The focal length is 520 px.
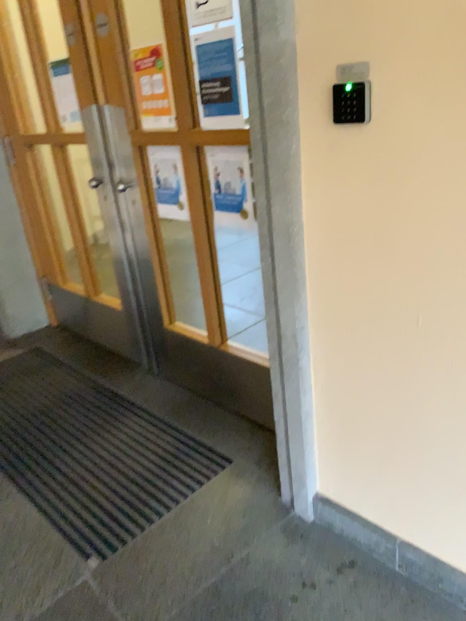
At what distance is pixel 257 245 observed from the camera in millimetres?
1480

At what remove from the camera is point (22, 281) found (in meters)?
3.32

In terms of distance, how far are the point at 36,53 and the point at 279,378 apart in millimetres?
2028

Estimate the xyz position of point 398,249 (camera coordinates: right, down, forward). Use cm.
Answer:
(39, -12, 120)

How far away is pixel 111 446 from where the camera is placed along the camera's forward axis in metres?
2.21

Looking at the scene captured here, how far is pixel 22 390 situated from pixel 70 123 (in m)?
1.48

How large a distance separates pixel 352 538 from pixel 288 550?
201 mm

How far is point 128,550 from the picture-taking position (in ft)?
5.54

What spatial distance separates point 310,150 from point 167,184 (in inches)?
38.7

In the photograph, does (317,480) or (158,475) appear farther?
(158,475)

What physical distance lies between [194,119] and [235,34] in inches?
13.1

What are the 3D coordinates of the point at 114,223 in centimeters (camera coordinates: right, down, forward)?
(-55, -38, 244)

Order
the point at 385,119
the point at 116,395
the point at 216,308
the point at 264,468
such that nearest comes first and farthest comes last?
the point at 385,119
the point at 264,468
the point at 216,308
the point at 116,395

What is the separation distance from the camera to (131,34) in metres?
2.03

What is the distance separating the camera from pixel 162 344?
105 inches

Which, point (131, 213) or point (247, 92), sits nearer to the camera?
point (247, 92)

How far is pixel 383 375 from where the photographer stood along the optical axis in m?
1.36

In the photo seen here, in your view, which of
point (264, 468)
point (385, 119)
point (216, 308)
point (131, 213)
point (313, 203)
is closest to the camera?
point (385, 119)

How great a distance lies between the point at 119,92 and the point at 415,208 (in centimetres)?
148

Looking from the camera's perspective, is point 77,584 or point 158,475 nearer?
point 77,584

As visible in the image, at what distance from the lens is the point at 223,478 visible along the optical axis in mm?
1969

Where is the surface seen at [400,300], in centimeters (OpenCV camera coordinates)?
(40, -1, 124)

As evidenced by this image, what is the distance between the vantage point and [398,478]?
144 cm
